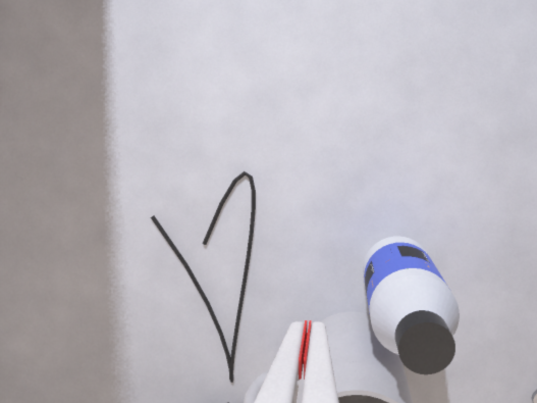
how far left right up down to get on the mug
Answer in cm. A rough figure will do.
right: 2 centimeters / down: 8 centimeters
The mug: how far in front of the fingers, along the direction the hand points in cm? A rough figure will do.
about 10 centimeters
Compute the distance along the gripper's forward axis from the finger tips to pixel (518, 304). Answer in cm. A rough figure will do.
about 18 centimeters
How far from the camera would you say the bottle is in cm? A rough figure will do.
about 23 centimeters
